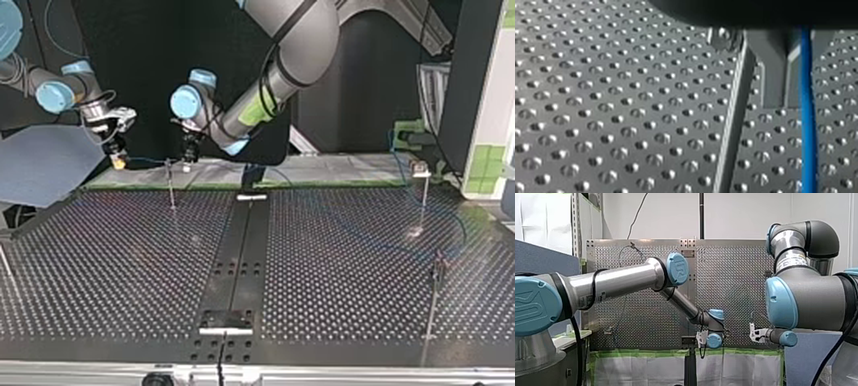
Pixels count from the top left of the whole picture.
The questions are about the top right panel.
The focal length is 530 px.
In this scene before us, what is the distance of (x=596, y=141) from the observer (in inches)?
12.34

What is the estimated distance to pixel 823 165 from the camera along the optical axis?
31.5cm

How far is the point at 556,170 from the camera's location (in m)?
0.290

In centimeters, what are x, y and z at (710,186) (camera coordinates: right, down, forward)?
(1.3, 4.9, 29.0)

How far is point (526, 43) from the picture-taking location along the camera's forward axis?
39.8 centimetres

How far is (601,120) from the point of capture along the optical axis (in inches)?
13.02

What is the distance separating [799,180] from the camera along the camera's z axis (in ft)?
0.988

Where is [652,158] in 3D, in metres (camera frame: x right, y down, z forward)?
(-0.019, 0.035, 0.308)

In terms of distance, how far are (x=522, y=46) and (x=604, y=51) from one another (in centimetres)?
5.5

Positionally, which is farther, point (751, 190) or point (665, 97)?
point (665, 97)

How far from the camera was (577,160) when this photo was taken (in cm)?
29.9

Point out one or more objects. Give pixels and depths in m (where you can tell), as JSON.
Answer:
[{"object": "blue cable", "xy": [807, 176]}, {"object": "thin metal post", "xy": [728, 149], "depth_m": 0.237}]

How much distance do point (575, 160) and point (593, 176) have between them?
0.63 inches

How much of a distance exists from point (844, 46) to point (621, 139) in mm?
229

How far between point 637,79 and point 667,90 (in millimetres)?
23

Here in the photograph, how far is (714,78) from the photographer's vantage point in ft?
1.274

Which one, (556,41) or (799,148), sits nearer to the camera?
(799,148)
